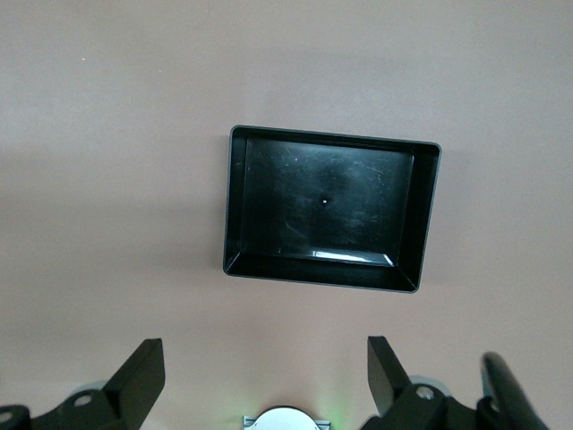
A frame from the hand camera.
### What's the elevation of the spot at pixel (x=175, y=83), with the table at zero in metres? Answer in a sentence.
Its height is 0.000 m.

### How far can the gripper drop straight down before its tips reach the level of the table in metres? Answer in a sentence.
The drop is 0.488 m.

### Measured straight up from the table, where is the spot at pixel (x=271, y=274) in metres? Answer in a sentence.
Its height is 0.084 m.

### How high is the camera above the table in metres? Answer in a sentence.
It's 0.636 m up.

